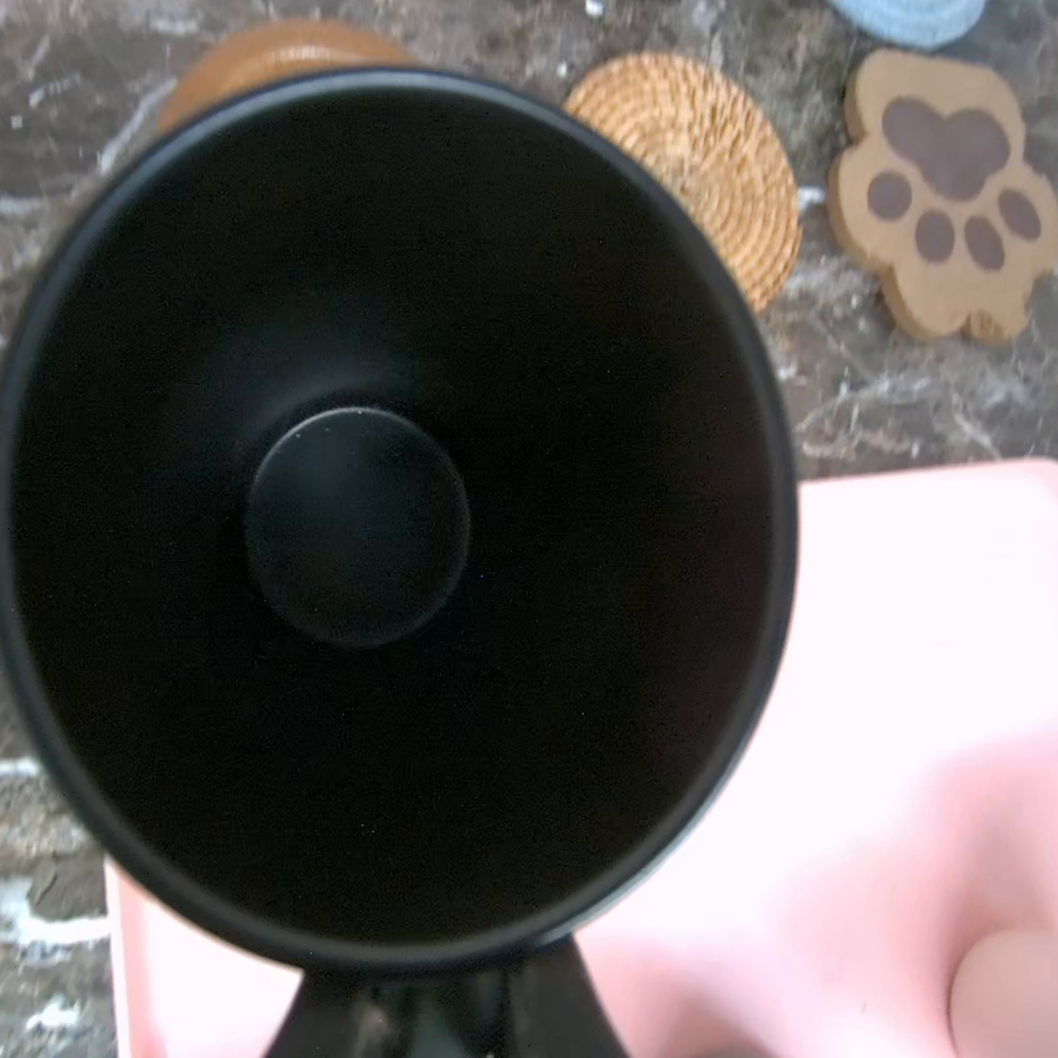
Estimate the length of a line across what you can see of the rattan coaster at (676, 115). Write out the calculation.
Actual size ≈ 10.0 cm
Edges: (616, 59), (797, 251)
Size in pixels = √((797 − 616)² + (251 − 59)²) = 264 px
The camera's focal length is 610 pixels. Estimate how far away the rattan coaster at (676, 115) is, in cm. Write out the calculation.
Depth = focal length × actual size / size in pixels = 610 × 10.0 / 264 = 23.1 cm
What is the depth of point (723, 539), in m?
0.081
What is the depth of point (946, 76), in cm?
26.7
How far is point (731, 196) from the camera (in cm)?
23.8
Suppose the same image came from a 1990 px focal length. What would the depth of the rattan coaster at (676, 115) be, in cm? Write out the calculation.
Depth = focal length × actual size / size in pixels = 1990 × 10.0 / 264 = 75.4 cm
